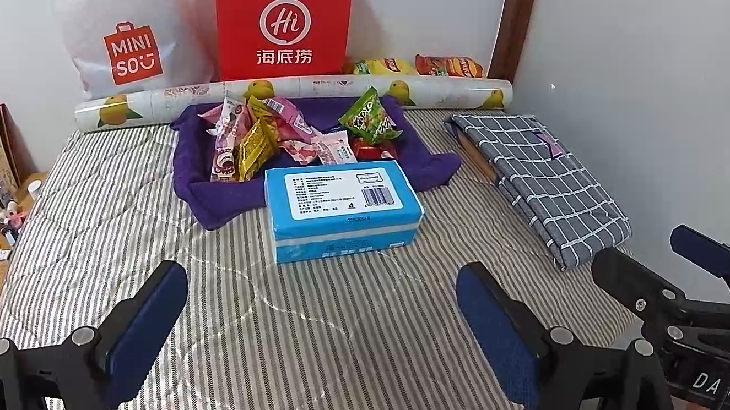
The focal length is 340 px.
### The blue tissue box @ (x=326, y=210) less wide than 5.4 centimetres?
no

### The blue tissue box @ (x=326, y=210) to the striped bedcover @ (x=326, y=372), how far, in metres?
Best guess: 0.153 metres.

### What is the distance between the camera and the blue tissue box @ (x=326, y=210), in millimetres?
Somewhere near 328 millimetres.

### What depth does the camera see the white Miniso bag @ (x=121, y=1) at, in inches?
15.7 inches or so.

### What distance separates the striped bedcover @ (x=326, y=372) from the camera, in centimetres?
Roughly 25.4 centimetres.

